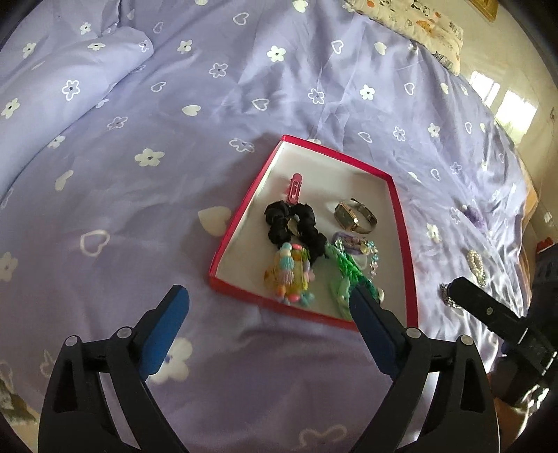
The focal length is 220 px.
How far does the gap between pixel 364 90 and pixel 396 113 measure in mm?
113

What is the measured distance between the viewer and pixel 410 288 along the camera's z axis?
201 mm

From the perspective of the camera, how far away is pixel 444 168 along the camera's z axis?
1.517 feet

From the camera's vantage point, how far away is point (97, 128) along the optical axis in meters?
0.27

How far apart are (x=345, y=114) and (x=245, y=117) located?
0.24 metres

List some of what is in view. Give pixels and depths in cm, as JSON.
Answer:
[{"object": "bed", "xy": [139, 208], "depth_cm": 20.9}]

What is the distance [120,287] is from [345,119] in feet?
1.70

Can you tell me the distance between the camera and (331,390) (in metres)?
0.12

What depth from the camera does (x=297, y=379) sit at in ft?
0.43

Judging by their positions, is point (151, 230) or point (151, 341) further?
point (151, 230)

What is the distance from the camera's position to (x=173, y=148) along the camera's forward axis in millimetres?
280

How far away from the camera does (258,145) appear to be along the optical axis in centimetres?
33.1

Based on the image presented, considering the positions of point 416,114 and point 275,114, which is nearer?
point 275,114

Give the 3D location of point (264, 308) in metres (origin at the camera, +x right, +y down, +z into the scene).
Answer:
(-0.004, 0.070, 0.181)

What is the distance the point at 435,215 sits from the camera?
339 millimetres

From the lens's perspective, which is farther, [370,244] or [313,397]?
[370,244]

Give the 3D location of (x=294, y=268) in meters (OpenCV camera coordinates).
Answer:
(0.022, 0.035, 0.190)
